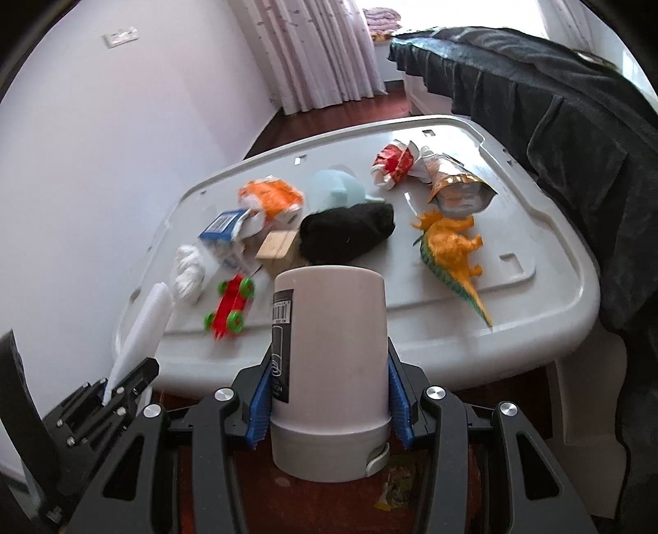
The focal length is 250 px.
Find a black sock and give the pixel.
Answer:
[346, 230]

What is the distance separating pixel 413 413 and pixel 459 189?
19.8 cm

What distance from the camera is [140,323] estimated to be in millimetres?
166

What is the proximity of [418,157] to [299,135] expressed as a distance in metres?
1.430

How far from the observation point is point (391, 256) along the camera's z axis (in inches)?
9.44

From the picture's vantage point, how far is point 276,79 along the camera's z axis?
1450mm

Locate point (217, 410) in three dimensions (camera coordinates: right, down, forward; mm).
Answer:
(-35, 39, 66)

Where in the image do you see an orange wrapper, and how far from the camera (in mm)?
(272, 199), 294 mm

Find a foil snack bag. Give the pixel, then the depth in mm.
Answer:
(461, 187), 193 mm

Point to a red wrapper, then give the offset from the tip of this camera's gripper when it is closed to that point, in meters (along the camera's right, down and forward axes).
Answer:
(393, 162), offset (0.080, -0.195, 0.167)

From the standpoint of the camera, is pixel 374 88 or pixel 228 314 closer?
pixel 228 314

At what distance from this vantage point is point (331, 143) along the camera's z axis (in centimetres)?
41.9

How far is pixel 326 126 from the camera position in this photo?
1.422 metres

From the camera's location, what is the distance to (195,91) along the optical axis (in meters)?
0.772

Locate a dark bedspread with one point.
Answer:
[555, 103]

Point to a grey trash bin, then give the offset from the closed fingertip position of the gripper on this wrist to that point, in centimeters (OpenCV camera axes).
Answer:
(331, 362), offset (-0.1, -1.1, -4.9)

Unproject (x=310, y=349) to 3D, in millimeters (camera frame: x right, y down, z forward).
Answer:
(-7, 21, 82)

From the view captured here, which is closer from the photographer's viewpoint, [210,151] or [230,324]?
[230,324]

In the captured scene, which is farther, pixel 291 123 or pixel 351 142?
pixel 291 123

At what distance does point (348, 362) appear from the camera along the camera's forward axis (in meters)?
0.081

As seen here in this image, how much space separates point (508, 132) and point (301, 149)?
0.386 metres

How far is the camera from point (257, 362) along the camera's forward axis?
21.2cm

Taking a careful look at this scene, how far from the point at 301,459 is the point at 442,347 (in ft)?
0.446
